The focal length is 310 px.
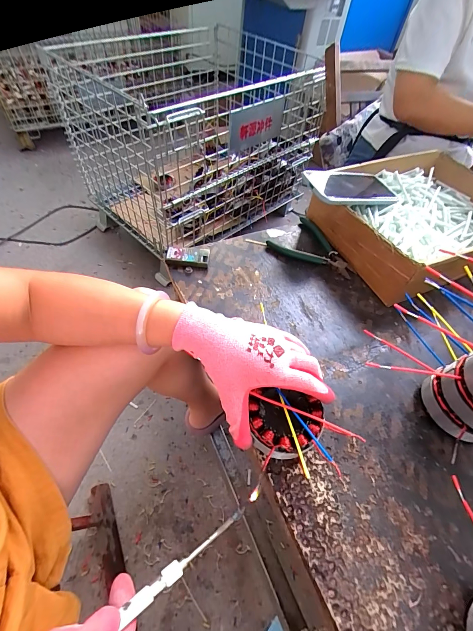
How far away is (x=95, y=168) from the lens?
1.202m

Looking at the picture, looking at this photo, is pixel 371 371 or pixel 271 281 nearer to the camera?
pixel 371 371

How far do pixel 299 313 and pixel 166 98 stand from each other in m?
1.719

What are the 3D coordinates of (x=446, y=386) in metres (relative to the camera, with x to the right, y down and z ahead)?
(0.241, 0.081, 0.351)

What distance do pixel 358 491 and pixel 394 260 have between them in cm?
30.0

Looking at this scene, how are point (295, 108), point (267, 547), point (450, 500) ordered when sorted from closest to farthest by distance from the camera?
point (450, 500) → point (267, 547) → point (295, 108)

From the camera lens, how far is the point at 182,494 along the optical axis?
2.607 feet

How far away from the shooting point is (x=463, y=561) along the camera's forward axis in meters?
0.293

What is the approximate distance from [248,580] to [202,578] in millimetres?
105

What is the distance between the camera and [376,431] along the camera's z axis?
0.362m

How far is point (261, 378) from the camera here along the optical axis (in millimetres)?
306

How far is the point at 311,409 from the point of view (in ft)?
1.092

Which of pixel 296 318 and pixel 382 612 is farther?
pixel 296 318

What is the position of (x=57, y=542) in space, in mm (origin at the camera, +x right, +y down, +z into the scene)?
(-217, 275, 371)

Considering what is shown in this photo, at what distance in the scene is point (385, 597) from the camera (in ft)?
0.893

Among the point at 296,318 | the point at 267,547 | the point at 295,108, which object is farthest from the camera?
the point at 295,108

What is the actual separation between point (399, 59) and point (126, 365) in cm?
91.6

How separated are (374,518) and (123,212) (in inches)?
49.23

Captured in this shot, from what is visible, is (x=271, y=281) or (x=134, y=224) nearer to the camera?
(x=271, y=281)

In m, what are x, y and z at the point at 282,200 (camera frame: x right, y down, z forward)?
(0.212, -0.531, 1.418)

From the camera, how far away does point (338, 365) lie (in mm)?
407

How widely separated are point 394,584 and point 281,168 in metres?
1.286

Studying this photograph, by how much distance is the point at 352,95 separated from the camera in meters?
1.020
